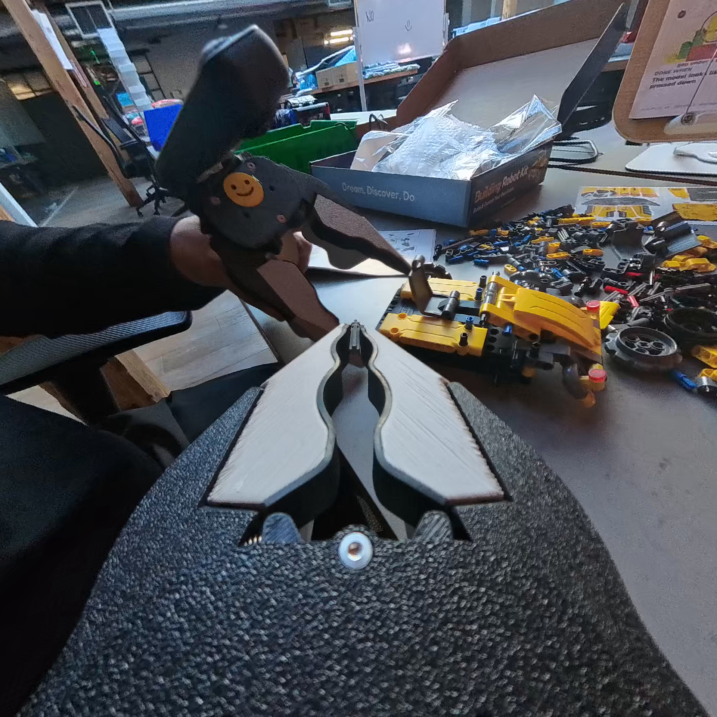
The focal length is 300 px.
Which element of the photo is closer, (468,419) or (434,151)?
(468,419)

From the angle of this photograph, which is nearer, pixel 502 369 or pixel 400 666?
pixel 400 666

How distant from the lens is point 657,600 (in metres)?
0.120

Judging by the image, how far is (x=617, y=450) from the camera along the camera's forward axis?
0.541 ft

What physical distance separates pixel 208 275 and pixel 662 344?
347 mm

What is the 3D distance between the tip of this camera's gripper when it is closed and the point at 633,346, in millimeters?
193

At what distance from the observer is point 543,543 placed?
0.057 m

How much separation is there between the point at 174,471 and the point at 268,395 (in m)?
0.031

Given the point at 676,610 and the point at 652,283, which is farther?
the point at 652,283

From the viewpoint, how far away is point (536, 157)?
0.427 metres

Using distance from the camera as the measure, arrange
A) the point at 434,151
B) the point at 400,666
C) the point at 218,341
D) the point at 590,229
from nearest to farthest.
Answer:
1. the point at 400,666
2. the point at 590,229
3. the point at 434,151
4. the point at 218,341

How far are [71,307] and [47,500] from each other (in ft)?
0.616

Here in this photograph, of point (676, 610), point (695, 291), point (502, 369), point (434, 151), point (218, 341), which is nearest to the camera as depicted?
point (676, 610)

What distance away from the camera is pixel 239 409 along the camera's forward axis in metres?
0.086

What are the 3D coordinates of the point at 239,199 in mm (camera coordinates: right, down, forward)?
(-80, -106, 202)

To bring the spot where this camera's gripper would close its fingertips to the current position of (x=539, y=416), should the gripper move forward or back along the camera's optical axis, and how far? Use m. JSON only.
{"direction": "forward", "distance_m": 0.034}

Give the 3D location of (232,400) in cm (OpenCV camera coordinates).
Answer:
(-15.0, 5.0, 35.9)

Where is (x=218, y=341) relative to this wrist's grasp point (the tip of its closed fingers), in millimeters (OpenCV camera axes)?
(-692, -72, 1338)

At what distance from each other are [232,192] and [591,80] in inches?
23.29

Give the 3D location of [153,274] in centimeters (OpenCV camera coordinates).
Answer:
(-18.5, -7.6, 27.2)

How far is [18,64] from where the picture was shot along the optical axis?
4475mm

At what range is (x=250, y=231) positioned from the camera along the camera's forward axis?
7.91 inches

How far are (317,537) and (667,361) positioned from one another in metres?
0.239

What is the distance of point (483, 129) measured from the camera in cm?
52.8

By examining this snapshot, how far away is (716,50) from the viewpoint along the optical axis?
0.343 m

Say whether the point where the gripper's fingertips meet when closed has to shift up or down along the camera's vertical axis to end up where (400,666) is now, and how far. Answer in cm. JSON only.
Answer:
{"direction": "down", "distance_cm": 5.5}
